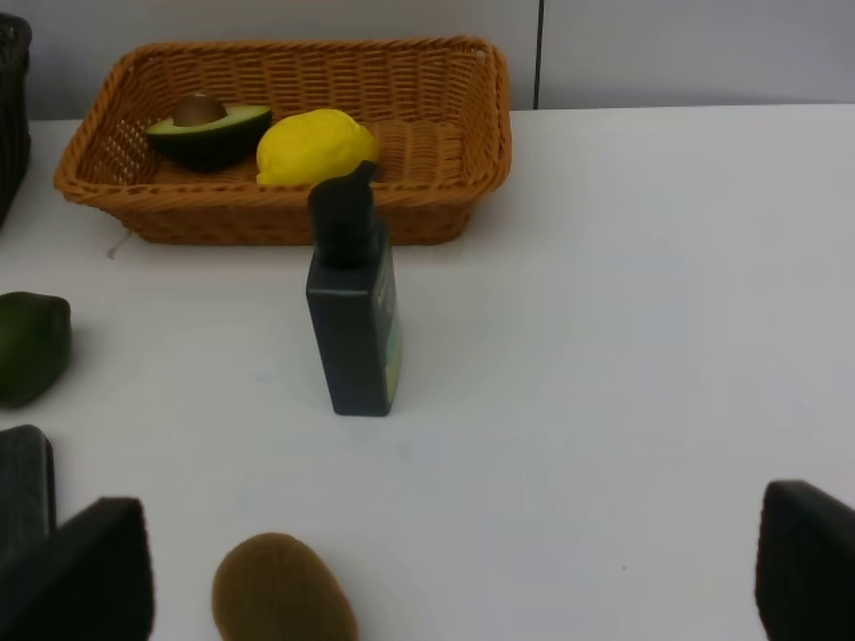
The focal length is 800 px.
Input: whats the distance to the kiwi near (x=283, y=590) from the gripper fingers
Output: about 260 millimetres
